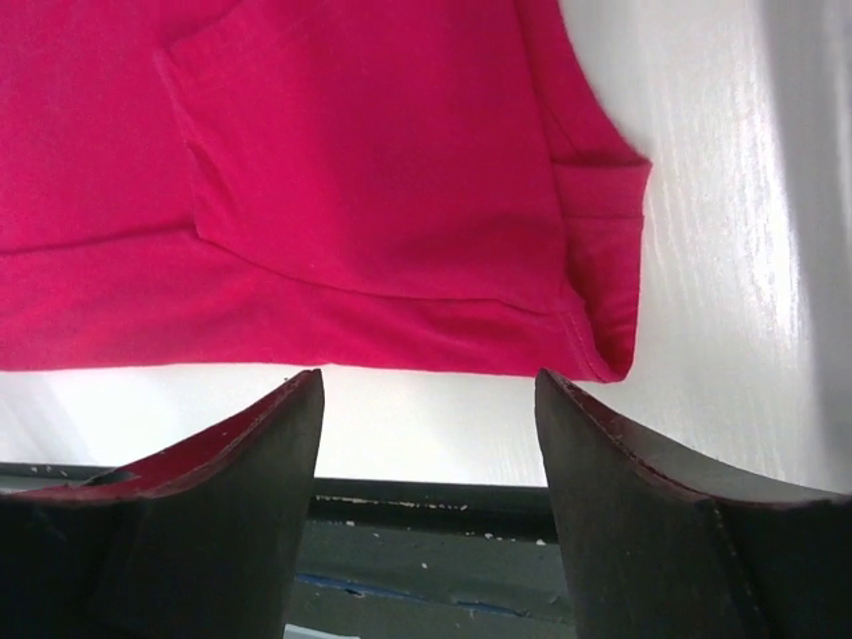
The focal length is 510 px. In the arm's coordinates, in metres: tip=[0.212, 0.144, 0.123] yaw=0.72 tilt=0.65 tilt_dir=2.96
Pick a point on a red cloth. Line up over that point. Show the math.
Red cloth: pixel (368, 183)
Spot straight below the gripper: (526, 278)
Offset right in the picture ≈ -0.083 m
Offset up in the picture ≈ 0.040 m
Picture right, in the arm's axes = (cos(yaw), sin(yaw)) = (cos(0.72), sin(0.72)) = (0.752, 0.659)
Picture up, in the arm's axes = (-sin(yaw), cos(yaw)) = (-0.659, 0.752)
Move = offset right * picture right + offset up * picture up = -0.083 * (0.752, 0.659) + 0.040 * (-0.659, 0.752) = (-0.089, -0.025) m
Target = tip + move = (0.212, 0.144) + (-0.089, -0.025) = (0.123, 0.119) m
Length of the move = sqrt((-0.089)^2 + (-0.025)^2) = 0.092 m
Lined up to begin with (within 0.02 m)? 0.092 >= 0.02, so no
